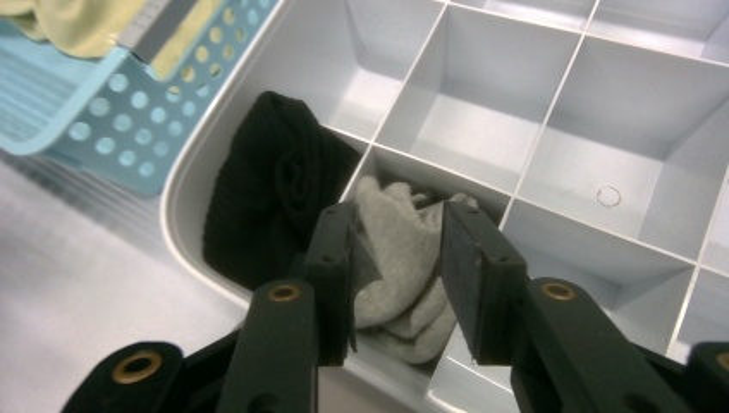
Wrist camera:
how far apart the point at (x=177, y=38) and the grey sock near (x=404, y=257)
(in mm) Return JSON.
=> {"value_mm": 184}
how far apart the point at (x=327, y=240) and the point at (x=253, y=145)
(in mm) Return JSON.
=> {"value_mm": 88}
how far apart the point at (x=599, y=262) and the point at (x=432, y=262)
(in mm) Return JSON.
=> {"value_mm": 77}
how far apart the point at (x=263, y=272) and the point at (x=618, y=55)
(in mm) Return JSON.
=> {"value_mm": 173}
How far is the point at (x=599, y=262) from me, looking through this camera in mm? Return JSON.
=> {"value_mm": 155}
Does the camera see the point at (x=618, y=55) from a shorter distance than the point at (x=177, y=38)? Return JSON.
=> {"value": true}
